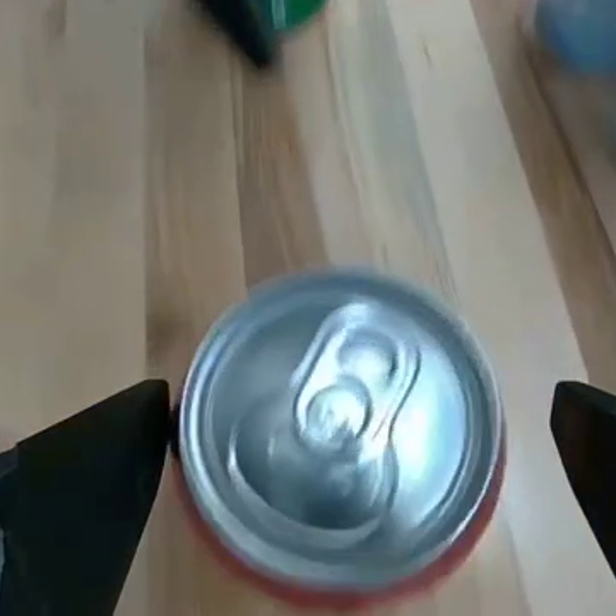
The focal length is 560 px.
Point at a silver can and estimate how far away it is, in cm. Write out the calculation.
Location: (341, 416)
Opposite edges: (180, 438), (502, 438)
Apparent size = 502 - 180 = 322 px
True size: about 5.5 cm
Depth = focal length * true size / apparent size = 560 * 5.5 / 322 = 9.6 cm
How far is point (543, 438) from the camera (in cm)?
20.9
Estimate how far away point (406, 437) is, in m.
0.093
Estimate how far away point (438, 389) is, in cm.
9.6
